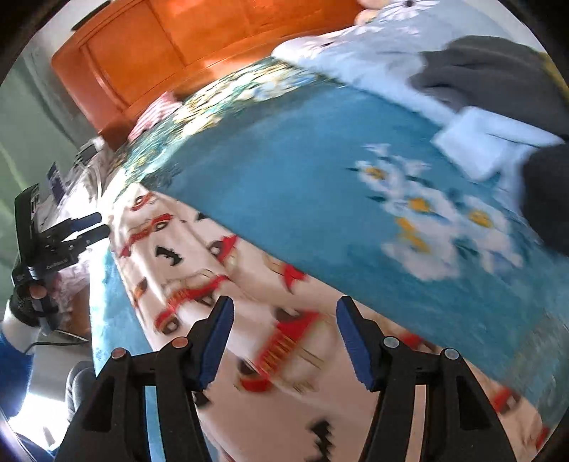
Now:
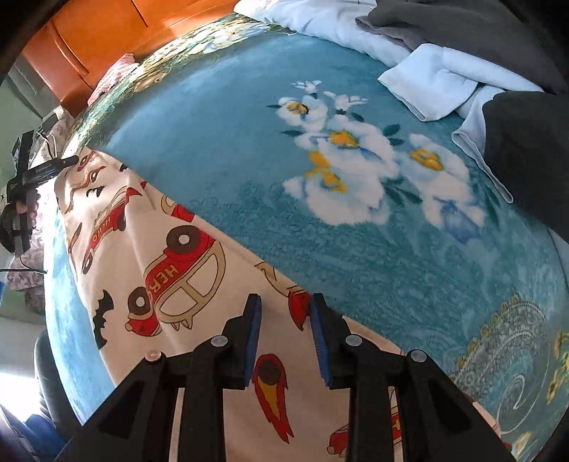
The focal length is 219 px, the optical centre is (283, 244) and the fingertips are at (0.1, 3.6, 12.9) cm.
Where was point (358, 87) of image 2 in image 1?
[417, 150]
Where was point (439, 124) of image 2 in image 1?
[484, 183]
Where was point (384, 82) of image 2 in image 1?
[440, 146]
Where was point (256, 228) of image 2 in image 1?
[366, 286]
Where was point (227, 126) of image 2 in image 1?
[312, 186]
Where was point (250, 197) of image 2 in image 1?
[356, 259]
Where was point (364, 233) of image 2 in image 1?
[445, 284]
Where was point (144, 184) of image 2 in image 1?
[235, 239]
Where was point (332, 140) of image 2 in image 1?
[411, 206]
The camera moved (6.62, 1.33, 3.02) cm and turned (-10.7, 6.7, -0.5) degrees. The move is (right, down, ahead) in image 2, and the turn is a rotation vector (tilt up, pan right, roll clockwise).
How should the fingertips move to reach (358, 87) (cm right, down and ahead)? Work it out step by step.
Match in image 1: (417, 150)
Lens distortion: too large to triangulate
Depth ≈ 18.4 cm
Right of the camera ≈ 8.2 cm
Down from the camera ≈ -17.3 cm
From the fingertips = (right, down, depth) - fingertips = (8.2, -17.3, 18.4) - (0.1, 3.6, 12.9) = (8.1, -20.9, 5.5) cm
Between the fingers? no
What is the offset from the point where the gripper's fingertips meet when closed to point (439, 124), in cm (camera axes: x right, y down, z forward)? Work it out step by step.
Match in image 1: (484, 183)
Lens distortion: too large to triangulate
Depth ≈ 14.9 cm
Right of the camera ≈ 15.3 cm
Down from the camera ≈ -11.8 cm
From the fingertips = (right, down, depth) - fingertips = (15.3, -11.8, 14.9) - (0.1, 3.6, 12.9) = (15.2, -15.4, 2.0) cm
Between the fingers? no
